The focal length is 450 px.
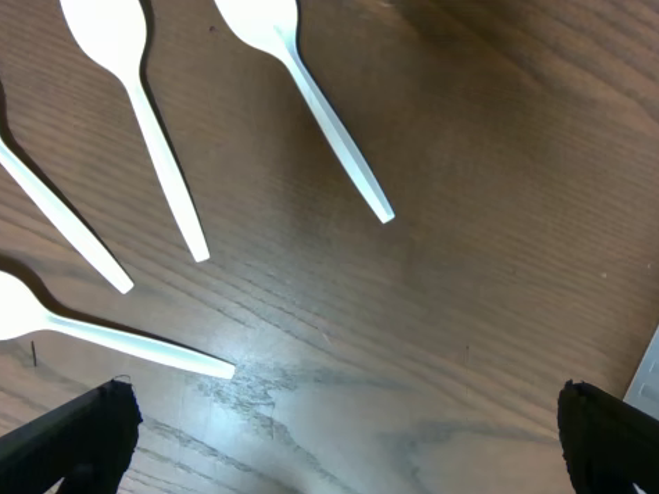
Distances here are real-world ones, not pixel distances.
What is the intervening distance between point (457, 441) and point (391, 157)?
0.543ft

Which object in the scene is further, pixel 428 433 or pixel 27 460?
pixel 428 433

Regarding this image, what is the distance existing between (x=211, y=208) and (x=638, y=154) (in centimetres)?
23.9

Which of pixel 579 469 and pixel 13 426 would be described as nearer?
pixel 579 469

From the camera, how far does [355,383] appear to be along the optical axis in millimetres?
252

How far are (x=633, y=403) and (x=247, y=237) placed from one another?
0.786 ft

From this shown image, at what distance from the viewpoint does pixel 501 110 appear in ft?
0.800

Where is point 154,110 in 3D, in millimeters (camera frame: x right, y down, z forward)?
(-93, -73, 242)

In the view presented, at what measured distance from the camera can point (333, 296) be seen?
24.9 centimetres

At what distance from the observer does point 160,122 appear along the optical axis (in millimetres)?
242

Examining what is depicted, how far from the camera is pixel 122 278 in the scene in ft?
0.809

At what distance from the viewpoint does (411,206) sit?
0.247m

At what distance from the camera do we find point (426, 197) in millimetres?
246

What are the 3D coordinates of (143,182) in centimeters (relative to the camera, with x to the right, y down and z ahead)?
(-10.0, -3.5, 24.4)

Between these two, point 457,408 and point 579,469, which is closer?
point 579,469

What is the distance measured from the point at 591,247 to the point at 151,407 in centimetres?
26.2

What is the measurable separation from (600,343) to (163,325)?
247mm

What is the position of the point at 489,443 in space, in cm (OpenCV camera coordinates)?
(9.2, 11.3, 25.6)

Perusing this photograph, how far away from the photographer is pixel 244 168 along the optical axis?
244 millimetres

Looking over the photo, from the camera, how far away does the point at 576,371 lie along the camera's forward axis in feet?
0.832

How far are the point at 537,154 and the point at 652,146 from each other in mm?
67
